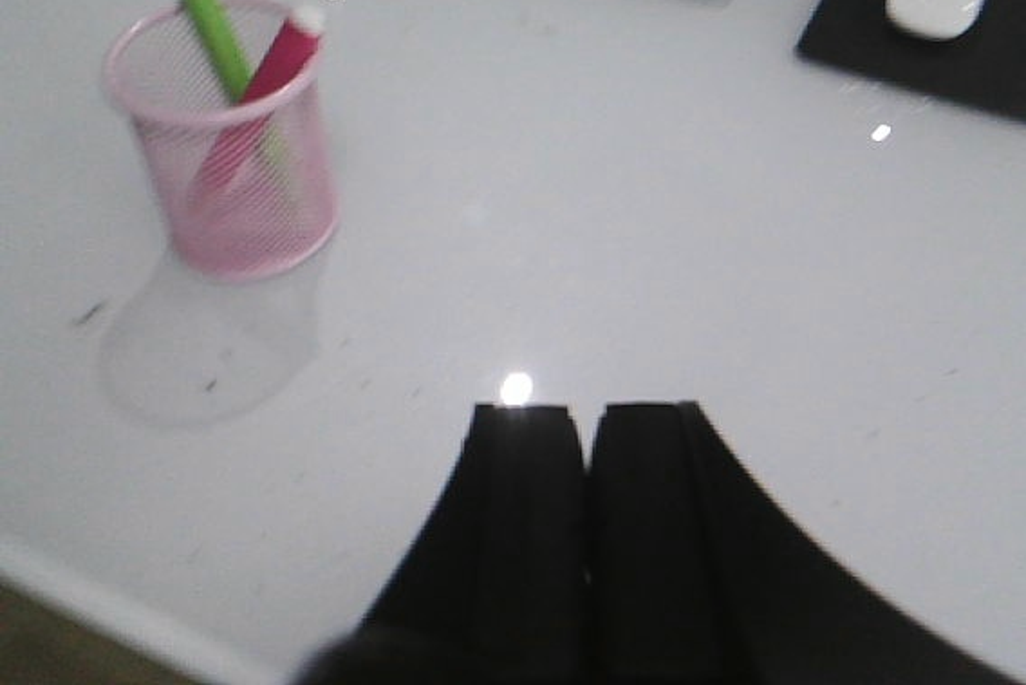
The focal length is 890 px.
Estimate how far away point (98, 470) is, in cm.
36.1
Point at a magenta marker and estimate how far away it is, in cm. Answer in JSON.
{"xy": [295, 44], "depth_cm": 38.2}
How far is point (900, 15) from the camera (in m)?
0.587
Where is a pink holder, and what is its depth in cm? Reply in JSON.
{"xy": [250, 225], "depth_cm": 41.1}
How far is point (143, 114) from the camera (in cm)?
36.1
